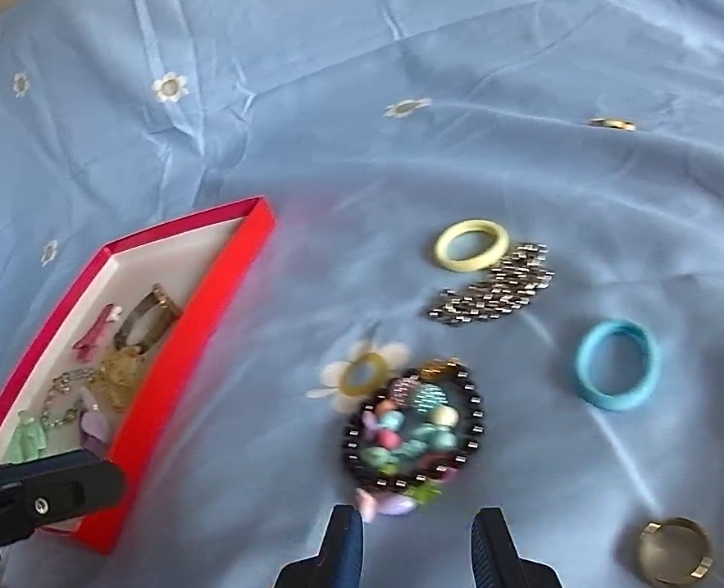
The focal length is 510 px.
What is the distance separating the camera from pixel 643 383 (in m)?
0.159

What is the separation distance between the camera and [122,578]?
191mm

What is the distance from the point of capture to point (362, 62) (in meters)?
0.521

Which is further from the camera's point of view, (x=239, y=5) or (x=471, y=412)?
(x=239, y=5)

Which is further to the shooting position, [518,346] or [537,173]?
[537,173]

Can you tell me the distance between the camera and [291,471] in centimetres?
20.2

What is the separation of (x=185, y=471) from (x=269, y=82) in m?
0.480

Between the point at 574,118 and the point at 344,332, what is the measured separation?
23.6 centimetres

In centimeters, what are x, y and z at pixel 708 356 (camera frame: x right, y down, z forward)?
(13.1, 1.8, 15.9)

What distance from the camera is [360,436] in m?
0.203

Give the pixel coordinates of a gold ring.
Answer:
[672, 551]

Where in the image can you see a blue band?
(616,366)

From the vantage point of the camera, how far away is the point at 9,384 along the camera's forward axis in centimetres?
36.1

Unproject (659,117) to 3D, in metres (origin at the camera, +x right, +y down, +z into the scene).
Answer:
(0.205, -0.137, 0.302)

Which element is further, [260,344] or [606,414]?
[260,344]

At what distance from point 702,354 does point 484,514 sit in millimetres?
122

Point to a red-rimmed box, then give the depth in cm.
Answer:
(190, 340), 30.5 cm

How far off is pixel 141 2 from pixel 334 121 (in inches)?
14.33

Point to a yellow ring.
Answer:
[471, 244]

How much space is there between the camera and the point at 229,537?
0.183m

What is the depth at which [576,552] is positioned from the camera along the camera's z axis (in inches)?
4.98
